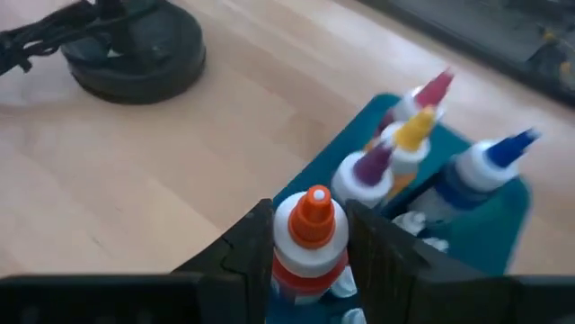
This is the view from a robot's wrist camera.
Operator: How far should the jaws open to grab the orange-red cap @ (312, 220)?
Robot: Roughly 1.5 centimetres.
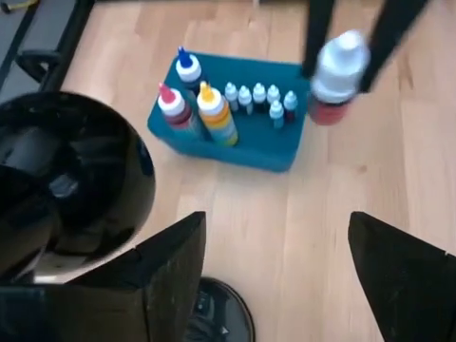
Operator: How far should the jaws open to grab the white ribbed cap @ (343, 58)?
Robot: Roughly 1.5 centimetres.
